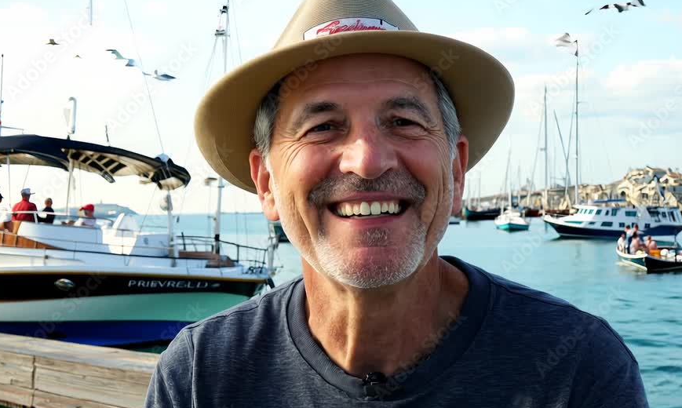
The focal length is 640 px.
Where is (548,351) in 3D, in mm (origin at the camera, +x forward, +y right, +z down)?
(1608, 524, 372)

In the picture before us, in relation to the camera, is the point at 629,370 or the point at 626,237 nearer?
the point at 629,370

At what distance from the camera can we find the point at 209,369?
1.79 meters

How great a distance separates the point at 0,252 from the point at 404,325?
36.6ft

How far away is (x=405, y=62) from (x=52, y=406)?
15.5ft

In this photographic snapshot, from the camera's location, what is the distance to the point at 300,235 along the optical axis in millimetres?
1733

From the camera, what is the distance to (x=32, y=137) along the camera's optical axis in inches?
455

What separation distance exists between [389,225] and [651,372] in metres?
13.7

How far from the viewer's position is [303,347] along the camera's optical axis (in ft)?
5.79

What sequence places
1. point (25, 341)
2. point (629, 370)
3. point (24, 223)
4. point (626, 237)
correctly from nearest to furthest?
point (629, 370) → point (25, 341) → point (24, 223) → point (626, 237)

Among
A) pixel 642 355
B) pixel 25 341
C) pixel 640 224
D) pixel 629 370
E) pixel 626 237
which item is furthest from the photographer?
pixel 640 224

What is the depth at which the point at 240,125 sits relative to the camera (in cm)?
206

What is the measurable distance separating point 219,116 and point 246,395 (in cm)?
84

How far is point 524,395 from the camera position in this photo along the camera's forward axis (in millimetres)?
1569

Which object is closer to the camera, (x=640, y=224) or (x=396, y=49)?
(x=396, y=49)

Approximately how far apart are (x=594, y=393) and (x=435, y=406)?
382 millimetres

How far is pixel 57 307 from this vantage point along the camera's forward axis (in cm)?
1155

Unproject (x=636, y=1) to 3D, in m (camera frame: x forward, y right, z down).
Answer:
(14.80, 6.94, -4.76)

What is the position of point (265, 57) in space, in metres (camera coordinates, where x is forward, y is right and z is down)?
(1.75, -0.21, -0.40)

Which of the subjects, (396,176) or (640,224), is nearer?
(396,176)

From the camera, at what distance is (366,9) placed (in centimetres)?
180

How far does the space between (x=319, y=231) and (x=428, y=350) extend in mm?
426

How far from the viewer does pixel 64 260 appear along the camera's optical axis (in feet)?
37.6
